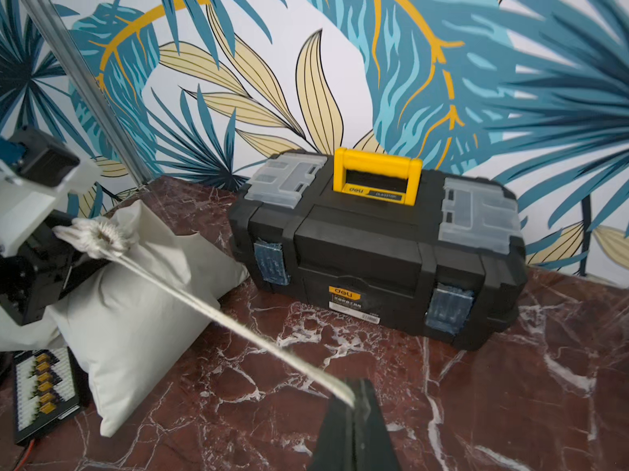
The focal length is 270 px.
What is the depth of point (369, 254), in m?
0.343
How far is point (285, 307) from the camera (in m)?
0.480
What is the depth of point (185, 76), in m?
0.548
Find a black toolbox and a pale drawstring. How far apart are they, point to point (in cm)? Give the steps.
Black toolbox: at (418, 266), depth ≈ 32.7 cm
Pale drawstring: at (98, 237), depth ≈ 26.9 cm
Difference across the image ≈ 33.3 cm
Depth difference = 32.7 - 26.9 = 5.8 cm
Straight-line distance = √(difference across the image² + depth difference²) = √(33.3² + 5.8²) = 33.8 cm
